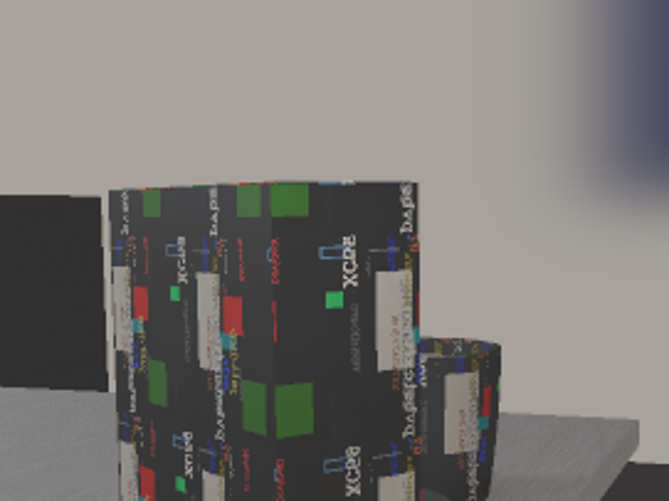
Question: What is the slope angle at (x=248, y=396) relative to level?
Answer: 90°

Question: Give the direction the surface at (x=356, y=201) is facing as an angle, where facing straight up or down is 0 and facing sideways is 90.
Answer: 90°

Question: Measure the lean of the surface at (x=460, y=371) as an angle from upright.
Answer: 1°

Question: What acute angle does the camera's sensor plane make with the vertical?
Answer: 2°

